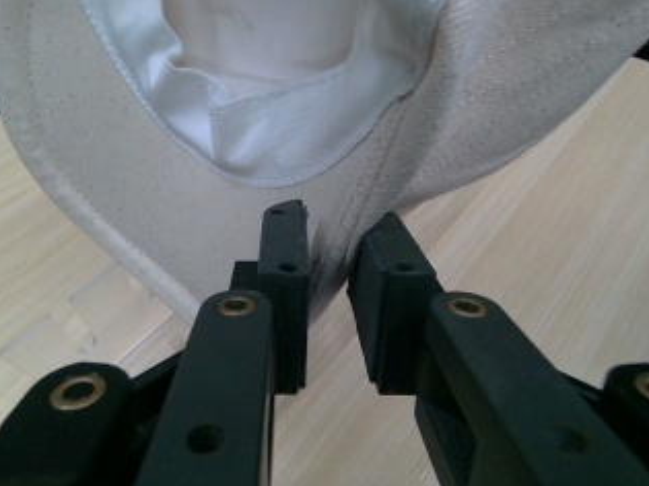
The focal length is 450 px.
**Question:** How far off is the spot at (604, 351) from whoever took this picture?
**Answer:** 26.0 cm.

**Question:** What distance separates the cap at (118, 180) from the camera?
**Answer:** 16.8 cm.

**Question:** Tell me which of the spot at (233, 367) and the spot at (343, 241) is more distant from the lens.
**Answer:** The spot at (343, 241).

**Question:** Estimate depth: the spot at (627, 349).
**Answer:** 26.0 cm.

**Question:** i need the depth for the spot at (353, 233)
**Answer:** 10.2 cm.

